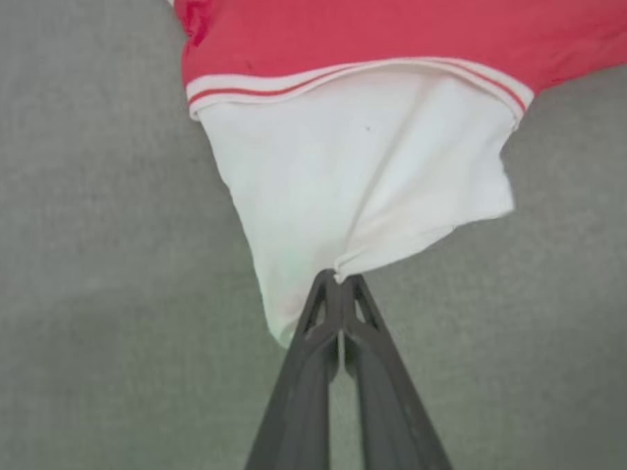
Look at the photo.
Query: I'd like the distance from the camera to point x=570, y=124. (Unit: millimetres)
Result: 191
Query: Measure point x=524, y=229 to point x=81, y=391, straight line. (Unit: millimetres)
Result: 241
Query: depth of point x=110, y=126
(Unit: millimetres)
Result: 193
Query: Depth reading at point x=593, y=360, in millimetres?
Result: 172
